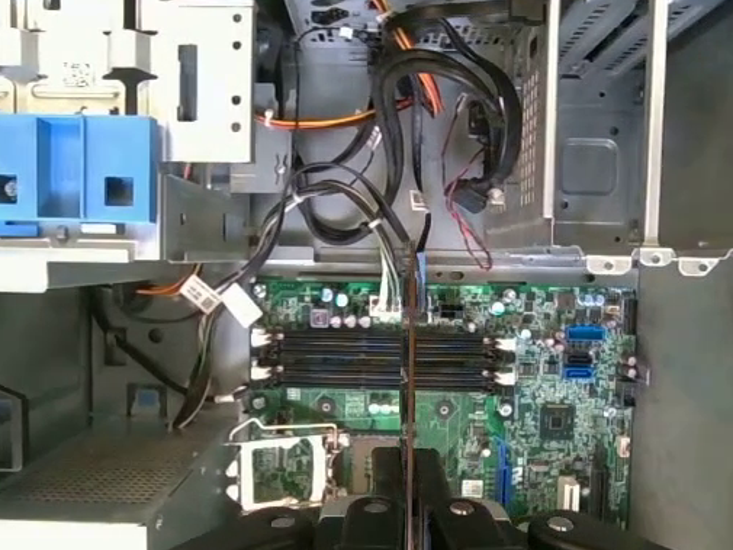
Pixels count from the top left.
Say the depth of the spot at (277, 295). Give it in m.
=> 0.36 meters
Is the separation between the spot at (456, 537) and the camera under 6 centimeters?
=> No
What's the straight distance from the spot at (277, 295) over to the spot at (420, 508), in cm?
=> 25 centimeters
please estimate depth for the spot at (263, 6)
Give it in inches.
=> 11 inches
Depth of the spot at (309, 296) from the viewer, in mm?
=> 359 millimeters
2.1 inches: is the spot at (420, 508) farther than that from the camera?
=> Yes
